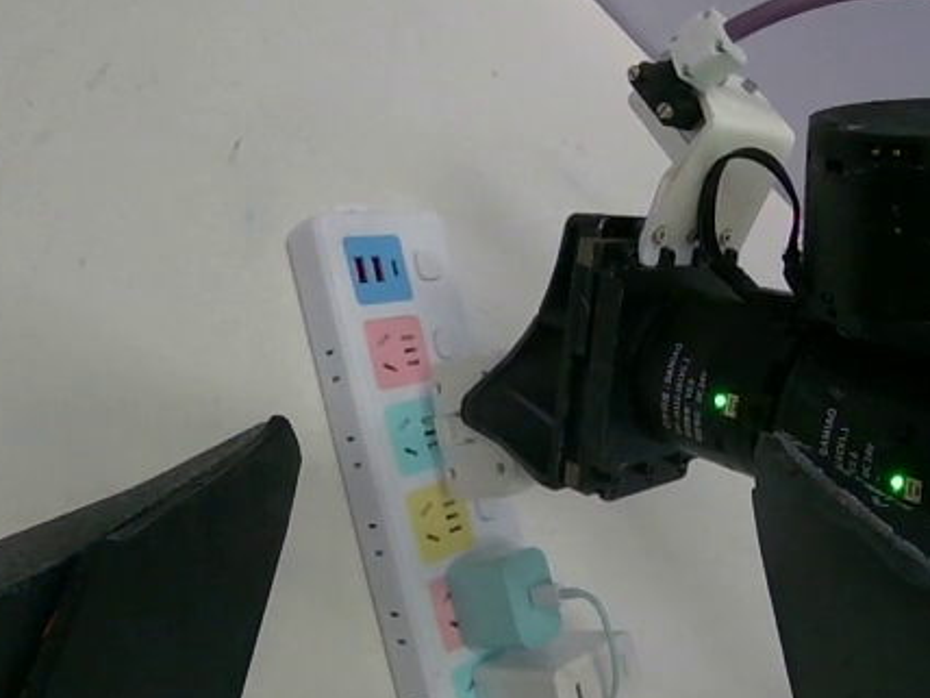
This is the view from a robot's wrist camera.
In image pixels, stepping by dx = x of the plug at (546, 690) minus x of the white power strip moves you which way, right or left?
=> right
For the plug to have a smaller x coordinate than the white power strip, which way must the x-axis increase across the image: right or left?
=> left
